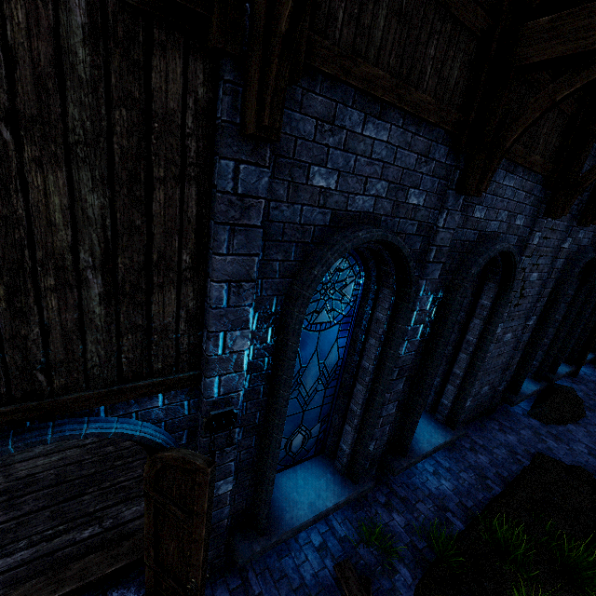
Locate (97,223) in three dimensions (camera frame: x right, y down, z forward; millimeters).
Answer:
(-1394, -521, 2070)

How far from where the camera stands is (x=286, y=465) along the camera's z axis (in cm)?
484

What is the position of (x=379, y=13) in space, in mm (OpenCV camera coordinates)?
(685, -2390, 2504)

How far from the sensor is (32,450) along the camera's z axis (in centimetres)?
525

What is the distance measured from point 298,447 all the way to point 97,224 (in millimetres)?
4275

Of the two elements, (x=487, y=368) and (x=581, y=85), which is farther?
(x=487, y=368)

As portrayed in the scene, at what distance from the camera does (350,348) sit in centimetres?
462

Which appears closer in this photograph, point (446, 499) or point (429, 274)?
point (429, 274)

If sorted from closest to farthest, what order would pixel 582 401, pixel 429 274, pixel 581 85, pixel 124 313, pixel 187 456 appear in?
pixel 124 313
pixel 187 456
pixel 581 85
pixel 429 274
pixel 582 401

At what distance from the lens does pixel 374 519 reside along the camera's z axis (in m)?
5.07

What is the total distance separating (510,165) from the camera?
4484 millimetres

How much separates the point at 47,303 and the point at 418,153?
12.4ft

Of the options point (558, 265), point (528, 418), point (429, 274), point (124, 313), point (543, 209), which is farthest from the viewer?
point (528, 418)

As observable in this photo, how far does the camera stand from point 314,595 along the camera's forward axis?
156 inches

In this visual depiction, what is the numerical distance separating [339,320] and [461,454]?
5.16 m

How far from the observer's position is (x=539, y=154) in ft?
15.6

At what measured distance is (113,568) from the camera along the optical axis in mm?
3834

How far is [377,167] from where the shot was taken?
3.13m

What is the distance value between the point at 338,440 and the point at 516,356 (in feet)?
18.7

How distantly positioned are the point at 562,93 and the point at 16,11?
4404mm

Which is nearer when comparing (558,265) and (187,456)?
(187,456)

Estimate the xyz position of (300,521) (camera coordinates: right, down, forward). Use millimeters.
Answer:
(33, 3185, 4238)

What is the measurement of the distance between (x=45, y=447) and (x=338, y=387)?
17.6 ft
